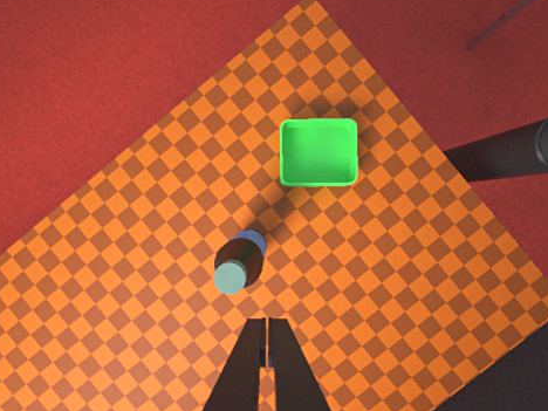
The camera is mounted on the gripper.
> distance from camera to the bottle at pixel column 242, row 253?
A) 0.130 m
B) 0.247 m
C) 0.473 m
B
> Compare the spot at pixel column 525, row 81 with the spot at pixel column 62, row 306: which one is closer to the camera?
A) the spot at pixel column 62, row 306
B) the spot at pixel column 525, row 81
A
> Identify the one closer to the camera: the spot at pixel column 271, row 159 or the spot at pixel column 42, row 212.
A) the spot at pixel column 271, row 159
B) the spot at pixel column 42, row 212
A
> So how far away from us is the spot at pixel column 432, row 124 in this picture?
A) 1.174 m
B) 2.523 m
A
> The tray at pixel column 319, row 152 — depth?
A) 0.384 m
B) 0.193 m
A
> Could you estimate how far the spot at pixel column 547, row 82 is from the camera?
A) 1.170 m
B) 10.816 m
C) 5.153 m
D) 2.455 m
A
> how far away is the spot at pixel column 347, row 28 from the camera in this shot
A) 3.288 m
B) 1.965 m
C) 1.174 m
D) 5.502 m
C
